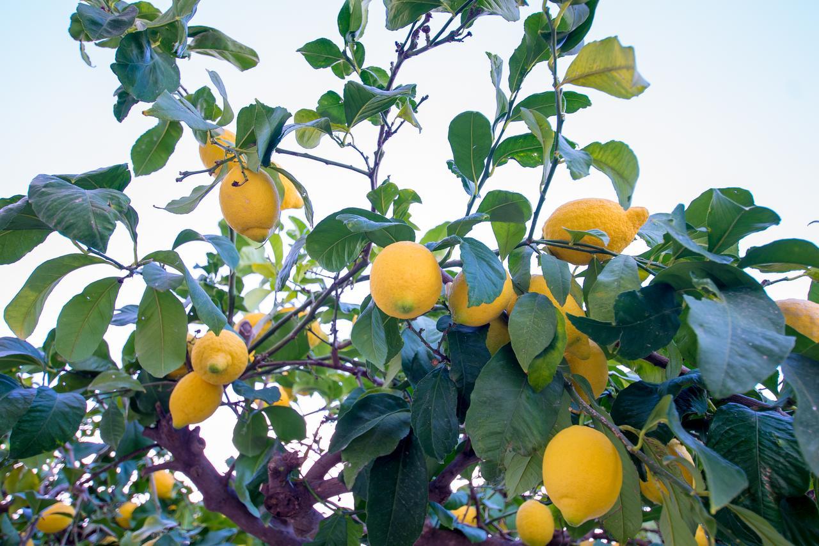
Question: Camera distance of the ripe lemon at x=594, y=221?
Answer: about 685mm

Question: Camera distance of the dark green leaf at x=636, y=321?
Answer: about 574mm

Question: Camera distance of the cluster of lemons at x=247, y=191?
Answer: about 787mm

Question: Camera distance of the green leaf at x=760, y=456?
Answer: about 569mm

Question: Camera distance of the point at x=504, y=221?
Answer: about 690mm

Question: Camera distance of the point at x=522, y=315?
Answer: about 603mm

Question: please estimate depth for the point at x=167, y=315
Answer: about 805mm

